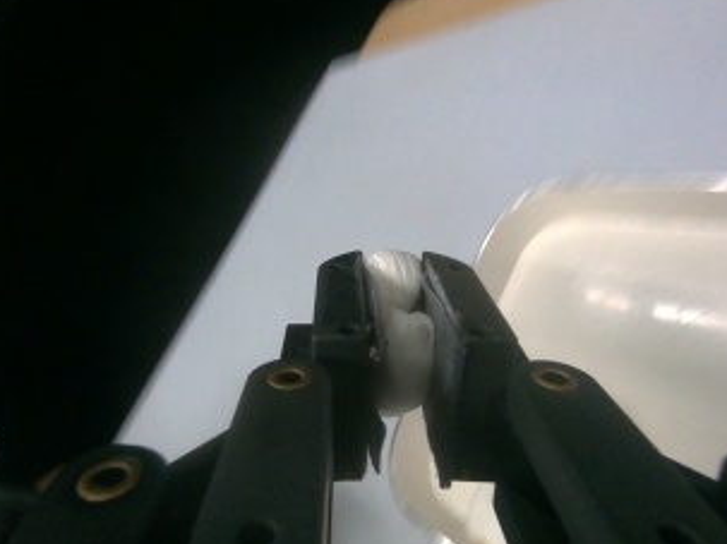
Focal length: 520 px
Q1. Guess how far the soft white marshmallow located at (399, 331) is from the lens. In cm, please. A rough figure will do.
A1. About 10 cm.

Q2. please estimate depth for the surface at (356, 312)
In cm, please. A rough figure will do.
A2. Around 9 cm.

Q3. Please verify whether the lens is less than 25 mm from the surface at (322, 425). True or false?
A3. False

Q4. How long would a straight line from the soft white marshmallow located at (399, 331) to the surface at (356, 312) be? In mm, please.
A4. Around 12 mm.

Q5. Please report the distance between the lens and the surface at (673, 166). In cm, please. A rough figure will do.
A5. Looks like 21 cm.

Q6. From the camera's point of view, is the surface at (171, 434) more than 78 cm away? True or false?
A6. False

